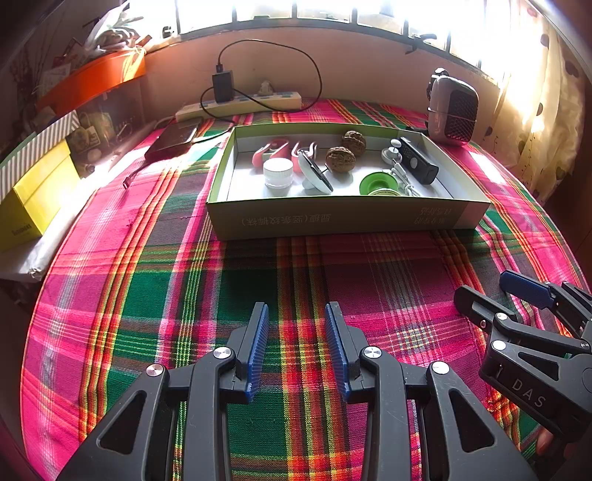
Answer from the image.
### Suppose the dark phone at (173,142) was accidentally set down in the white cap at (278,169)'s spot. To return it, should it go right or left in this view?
Left

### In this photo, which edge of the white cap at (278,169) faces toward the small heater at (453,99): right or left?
Right

